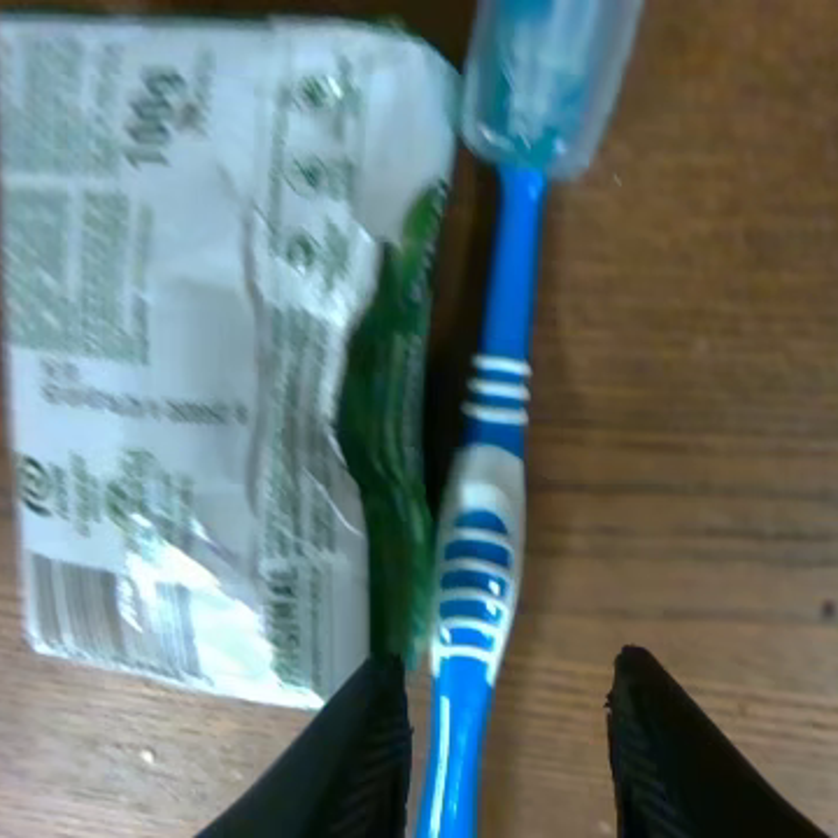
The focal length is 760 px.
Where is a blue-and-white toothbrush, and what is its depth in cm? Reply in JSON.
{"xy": [548, 54], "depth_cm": 9.0}
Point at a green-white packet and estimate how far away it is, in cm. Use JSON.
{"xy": [226, 147], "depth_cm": 8.5}
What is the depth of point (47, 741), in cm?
14.2
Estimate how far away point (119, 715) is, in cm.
13.9
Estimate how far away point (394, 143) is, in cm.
8.8
